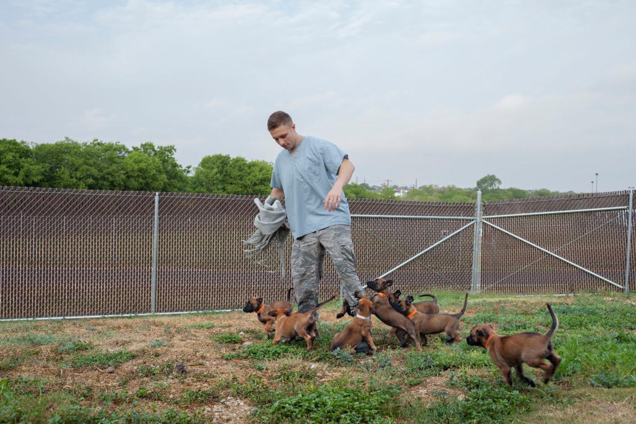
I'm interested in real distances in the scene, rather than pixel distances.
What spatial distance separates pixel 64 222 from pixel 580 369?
8.56 metres

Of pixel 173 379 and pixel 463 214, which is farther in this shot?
pixel 463 214

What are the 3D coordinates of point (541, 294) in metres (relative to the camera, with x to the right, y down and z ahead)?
(4.82, 1.79, 11.84)

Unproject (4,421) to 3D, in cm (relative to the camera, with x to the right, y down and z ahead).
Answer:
(-187, 125, 327)

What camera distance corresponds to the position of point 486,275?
12.7 metres

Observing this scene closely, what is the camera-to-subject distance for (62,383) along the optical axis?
14.7 ft

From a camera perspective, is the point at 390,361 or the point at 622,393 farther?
the point at 390,361

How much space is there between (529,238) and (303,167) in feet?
26.9

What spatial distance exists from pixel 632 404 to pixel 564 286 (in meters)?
8.79

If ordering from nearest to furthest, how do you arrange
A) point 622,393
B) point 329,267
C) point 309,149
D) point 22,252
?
point 622,393 → point 309,149 → point 22,252 → point 329,267

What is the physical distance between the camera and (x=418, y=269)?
1227 cm

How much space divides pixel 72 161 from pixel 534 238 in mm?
30419

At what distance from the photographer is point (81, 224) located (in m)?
9.95

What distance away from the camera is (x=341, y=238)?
19.0ft

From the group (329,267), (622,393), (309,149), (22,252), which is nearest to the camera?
(622,393)

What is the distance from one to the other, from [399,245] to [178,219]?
4803 mm

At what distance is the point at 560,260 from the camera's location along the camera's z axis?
12.1m

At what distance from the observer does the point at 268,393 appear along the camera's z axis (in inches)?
166

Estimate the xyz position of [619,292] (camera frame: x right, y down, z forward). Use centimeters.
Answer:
(620, 166, 1128)

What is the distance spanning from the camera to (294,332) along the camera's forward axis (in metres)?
5.95

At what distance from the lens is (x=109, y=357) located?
17.3 feet

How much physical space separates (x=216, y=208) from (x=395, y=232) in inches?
157

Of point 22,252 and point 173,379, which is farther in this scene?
point 22,252
